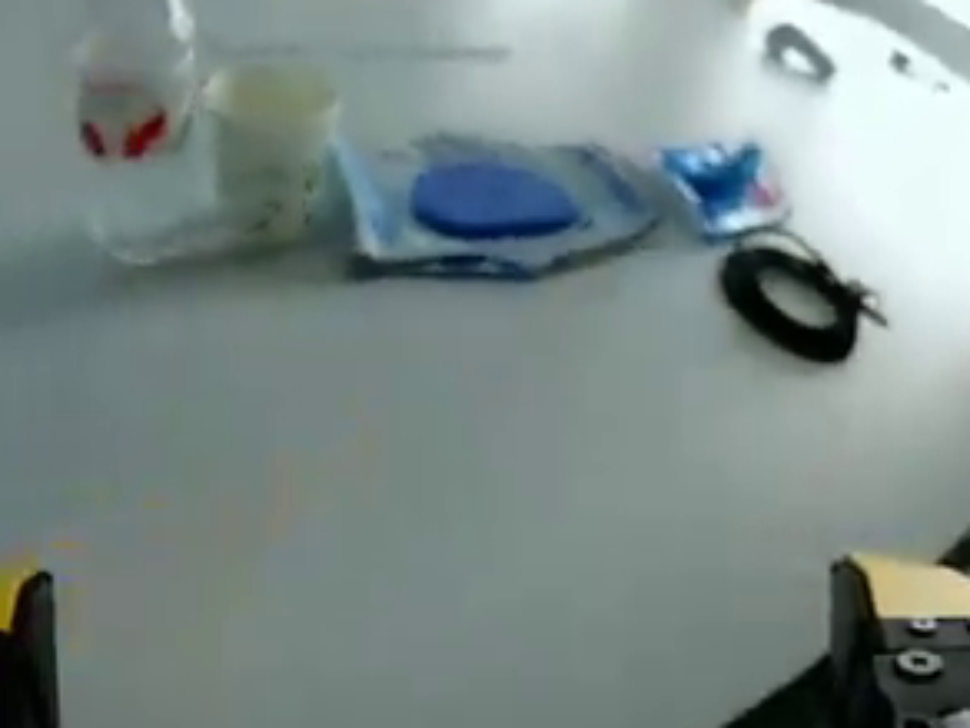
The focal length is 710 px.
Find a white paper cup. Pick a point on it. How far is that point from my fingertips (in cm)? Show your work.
Where the fingertips would meet: pixel (408, 547), depth ≈ 12.4 cm
White paper cup: pixel (247, 147), depth ≈ 32.2 cm
Ahead = object depth − fingertip depth = 32.2 − 12.4 = 19.8 cm
Right of the fingertips ≈ -8.0 cm
Down from the fingertips ≈ -11.0 cm
Distance = √(ahead² + right² + down²) = √(19.8² + (-8.0)² + (-11.0)²) = 24.0 cm
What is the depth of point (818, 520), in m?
0.288
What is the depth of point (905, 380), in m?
0.385
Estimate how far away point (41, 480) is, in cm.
23.8
